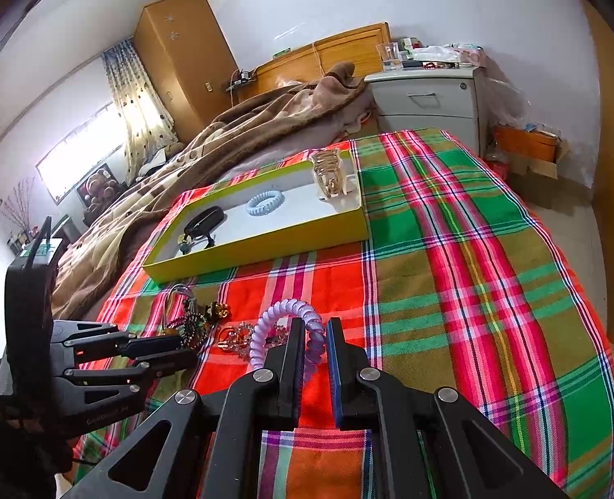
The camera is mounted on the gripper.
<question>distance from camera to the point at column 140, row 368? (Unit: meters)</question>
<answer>Estimated at 0.133 meters.</answer>
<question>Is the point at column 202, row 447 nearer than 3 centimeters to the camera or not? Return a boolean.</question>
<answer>False</answer>
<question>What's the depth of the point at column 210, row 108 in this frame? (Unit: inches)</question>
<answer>Close to 70.1 inches.</answer>
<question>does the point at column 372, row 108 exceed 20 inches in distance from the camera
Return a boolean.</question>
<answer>True</answer>
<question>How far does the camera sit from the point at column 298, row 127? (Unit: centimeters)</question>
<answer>Roughly 68.9 centimeters from the viewpoint.</answer>
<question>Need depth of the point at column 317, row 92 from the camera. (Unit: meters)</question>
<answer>Its depth is about 0.838 meters.</answer>
